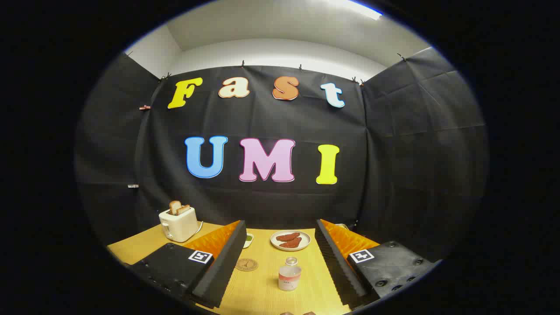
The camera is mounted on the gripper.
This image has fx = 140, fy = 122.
Which is farther away in this picture, the toaster seen at (178,223) or the surface at (323,192)? Answer in a sentence.
Answer:
The surface at (323,192) lies farther out.
Say which is more distant from the camera: the surface at (362,255) or the surface at (236,148). Tell me briefly.
Answer:
Probably the surface at (236,148).
Report the point-to-point distance between the surface at (236,148) and the toaster seen at (178,223). Tell me briefly.
Answer:
23.4 in
